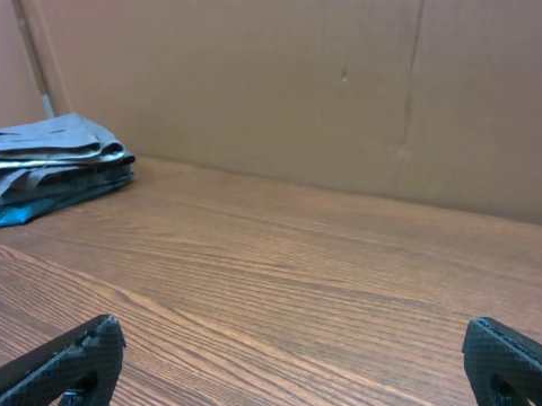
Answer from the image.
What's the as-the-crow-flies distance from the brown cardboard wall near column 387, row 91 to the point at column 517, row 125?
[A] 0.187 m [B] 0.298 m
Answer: A
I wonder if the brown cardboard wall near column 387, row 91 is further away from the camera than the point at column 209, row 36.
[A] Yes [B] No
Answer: B
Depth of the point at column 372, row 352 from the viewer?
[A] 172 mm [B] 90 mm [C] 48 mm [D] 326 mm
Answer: D
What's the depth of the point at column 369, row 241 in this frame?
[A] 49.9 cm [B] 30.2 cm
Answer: A
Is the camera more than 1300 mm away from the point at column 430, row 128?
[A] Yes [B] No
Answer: B
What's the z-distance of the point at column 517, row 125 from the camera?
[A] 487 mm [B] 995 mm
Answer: A
